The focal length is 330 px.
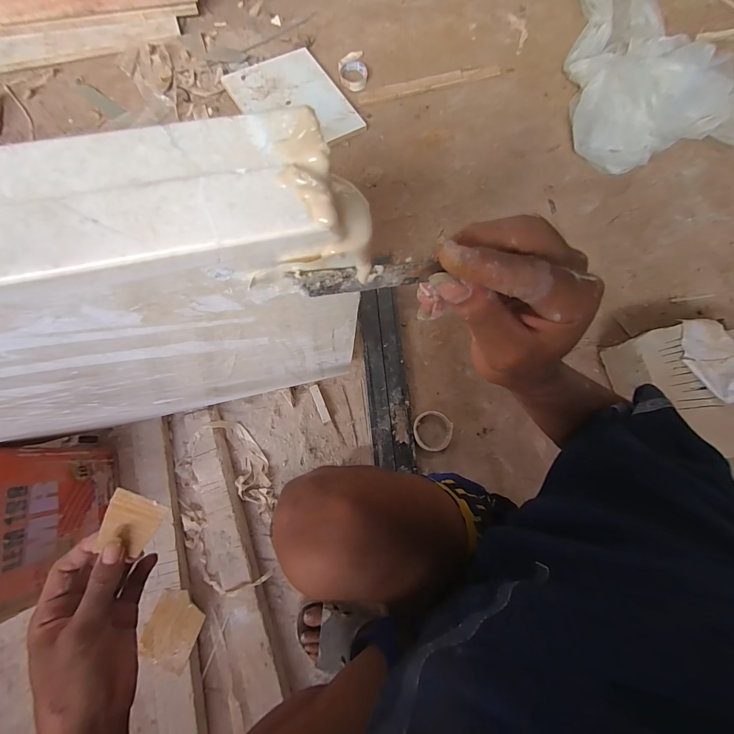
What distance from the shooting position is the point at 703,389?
62.6 centimetres

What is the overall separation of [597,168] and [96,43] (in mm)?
1555

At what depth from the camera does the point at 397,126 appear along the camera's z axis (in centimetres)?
98.8

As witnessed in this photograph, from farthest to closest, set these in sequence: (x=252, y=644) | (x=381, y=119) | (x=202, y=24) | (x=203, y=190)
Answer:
(x=202, y=24)
(x=381, y=119)
(x=252, y=644)
(x=203, y=190)

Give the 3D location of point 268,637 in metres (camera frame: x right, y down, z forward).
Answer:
(-0.183, 0.502, 0.614)

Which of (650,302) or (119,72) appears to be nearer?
(650,302)

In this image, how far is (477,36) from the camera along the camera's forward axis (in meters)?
1.057

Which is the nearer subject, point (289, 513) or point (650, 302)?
point (289, 513)

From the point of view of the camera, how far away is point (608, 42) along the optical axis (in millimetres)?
1036

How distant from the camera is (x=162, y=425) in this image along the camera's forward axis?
71.1 centimetres

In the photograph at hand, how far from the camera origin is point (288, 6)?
1124 mm

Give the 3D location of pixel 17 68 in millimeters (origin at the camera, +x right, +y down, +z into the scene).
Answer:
(-1072, -916, 1014)

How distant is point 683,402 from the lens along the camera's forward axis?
0.628m

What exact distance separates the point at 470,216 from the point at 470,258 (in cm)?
89.8

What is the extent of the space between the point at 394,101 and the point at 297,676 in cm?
145.2

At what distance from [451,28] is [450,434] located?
1294mm

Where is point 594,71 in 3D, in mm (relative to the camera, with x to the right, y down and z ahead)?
(650, -845, 944)

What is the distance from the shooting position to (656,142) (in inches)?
36.05

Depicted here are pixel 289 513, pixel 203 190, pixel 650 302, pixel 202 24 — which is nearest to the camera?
pixel 203 190

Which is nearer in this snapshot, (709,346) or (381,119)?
(709,346)

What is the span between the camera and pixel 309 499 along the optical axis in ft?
1.005

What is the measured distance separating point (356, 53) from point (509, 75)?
1.568 ft

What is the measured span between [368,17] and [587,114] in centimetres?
77.4
